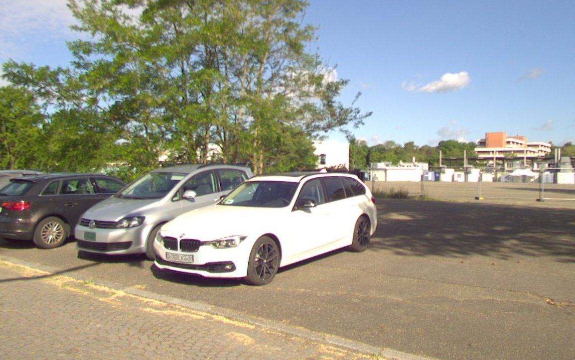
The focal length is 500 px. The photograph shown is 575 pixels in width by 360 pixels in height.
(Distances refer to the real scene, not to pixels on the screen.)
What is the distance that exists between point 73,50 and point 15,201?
766 centimetres

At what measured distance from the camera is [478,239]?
403 inches

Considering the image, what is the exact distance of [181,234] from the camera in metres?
6.71

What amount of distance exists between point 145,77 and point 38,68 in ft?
10.7

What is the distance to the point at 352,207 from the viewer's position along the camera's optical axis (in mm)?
8764

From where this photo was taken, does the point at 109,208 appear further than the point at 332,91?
No

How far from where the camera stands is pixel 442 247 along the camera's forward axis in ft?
30.3

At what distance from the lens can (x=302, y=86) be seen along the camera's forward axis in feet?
68.3

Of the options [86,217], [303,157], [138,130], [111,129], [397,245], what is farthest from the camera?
[303,157]

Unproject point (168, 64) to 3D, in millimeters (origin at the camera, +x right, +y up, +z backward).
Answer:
(-4274, 4041, -17942)

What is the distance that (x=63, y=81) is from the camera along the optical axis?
1569 centimetres

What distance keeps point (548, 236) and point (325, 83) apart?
1142cm

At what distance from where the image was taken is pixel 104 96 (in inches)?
618

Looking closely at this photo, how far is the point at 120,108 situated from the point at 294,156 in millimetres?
6623

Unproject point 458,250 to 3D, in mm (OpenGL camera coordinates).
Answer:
(3074, -1221, -8993)

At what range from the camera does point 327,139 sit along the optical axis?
18.9 m

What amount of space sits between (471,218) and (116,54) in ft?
37.1

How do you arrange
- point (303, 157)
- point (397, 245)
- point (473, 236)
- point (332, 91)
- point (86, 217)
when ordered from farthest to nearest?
1. point (303, 157)
2. point (332, 91)
3. point (473, 236)
4. point (397, 245)
5. point (86, 217)

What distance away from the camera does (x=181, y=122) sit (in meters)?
18.3

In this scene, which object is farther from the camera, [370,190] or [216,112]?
[216,112]

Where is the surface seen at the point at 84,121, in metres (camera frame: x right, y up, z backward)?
(-6.24, 1.75, -15.44)

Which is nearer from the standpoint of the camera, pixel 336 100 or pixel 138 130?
pixel 138 130

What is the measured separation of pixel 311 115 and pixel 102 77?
27.0 ft
